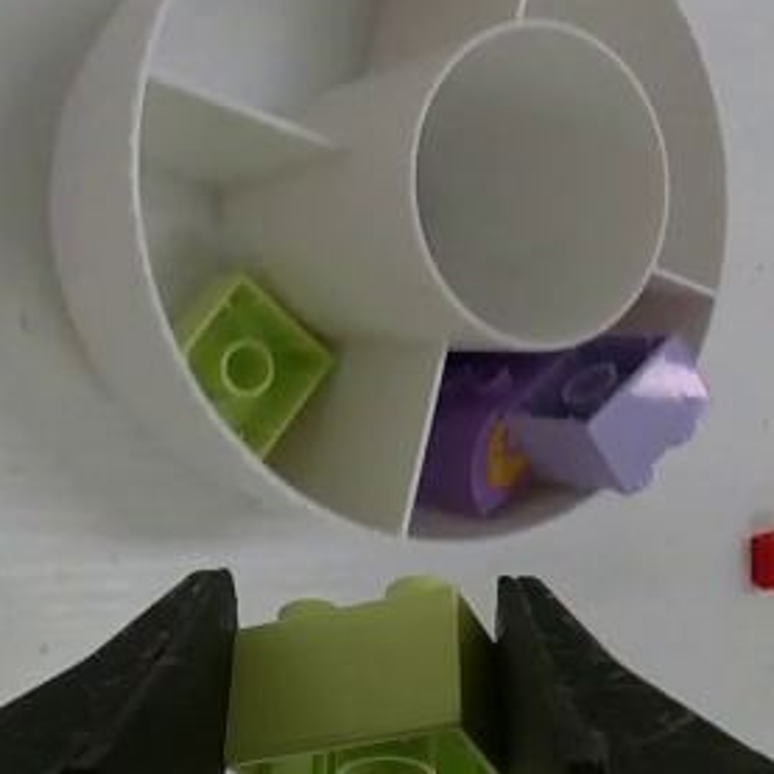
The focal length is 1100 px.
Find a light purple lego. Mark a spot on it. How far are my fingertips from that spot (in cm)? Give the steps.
Where the fingertips would meet: pixel (361, 599), depth ≈ 14.9 cm
Light purple lego: pixel (616, 400), depth ≈ 22.8 cm
Ahead = object depth - fingertip depth = 22.8 - 14.9 = 7.9 cm
Right of the fingertips ≈ 5.0 cm
Down from the fingertips ≈ -3.3 cm
Total distance = sqrt(ahead^2 + right^2 + down^2) = sqrt(7.9^2 + 5.0^2 + (-3.3)^2) = 9.9 cm
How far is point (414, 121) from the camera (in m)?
0.193
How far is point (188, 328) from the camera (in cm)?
25.2
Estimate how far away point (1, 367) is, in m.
0.275
